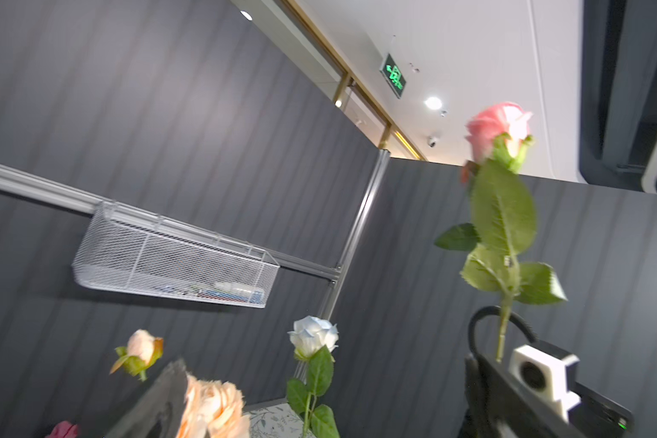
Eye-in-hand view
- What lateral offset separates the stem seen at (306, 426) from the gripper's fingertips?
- I'd say 2.7 cm to the left.
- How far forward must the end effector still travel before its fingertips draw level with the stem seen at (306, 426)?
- Roughly 17.0 cm.
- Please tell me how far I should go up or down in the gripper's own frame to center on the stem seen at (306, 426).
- 34.8 cm down in the tool frame.
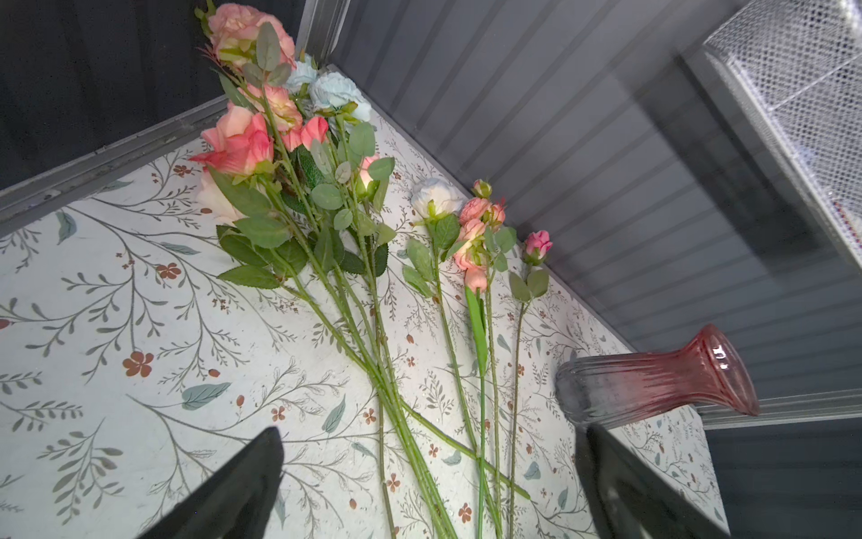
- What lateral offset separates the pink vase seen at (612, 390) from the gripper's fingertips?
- I'd say 25.5 cm to the right.
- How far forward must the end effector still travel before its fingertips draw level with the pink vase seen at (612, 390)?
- Roughly 24.1 cm.
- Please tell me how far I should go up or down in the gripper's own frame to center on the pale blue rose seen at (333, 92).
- 10.3 cm up in the tool frame.
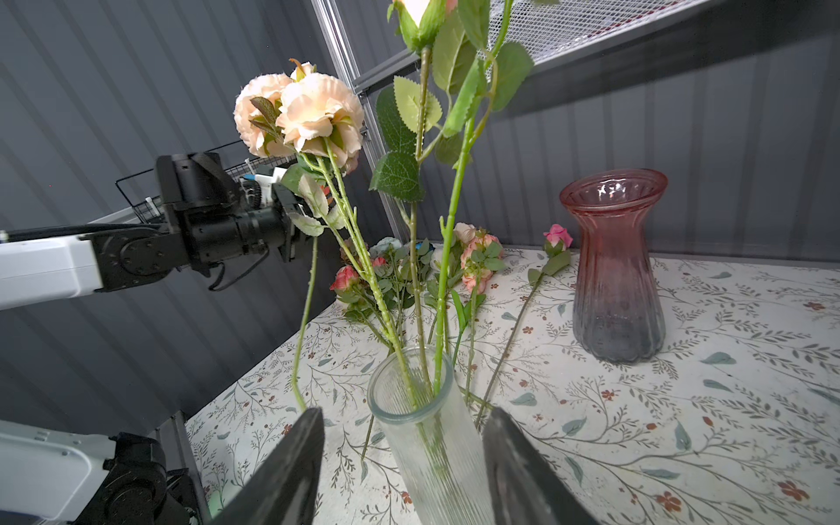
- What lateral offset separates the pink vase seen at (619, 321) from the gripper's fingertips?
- I'd say 26.1 cm to the right.
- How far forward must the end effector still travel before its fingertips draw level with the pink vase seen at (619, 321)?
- Roughly 21.7 cm.
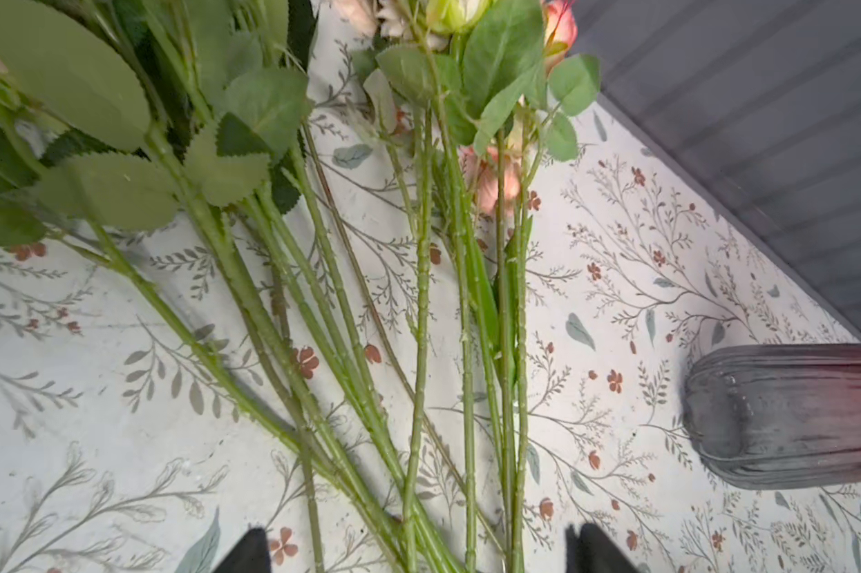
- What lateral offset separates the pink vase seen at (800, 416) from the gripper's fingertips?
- I'd say 25.4 cm to the right.
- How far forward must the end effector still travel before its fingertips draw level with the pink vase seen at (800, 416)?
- Roughly 17.4 cm.
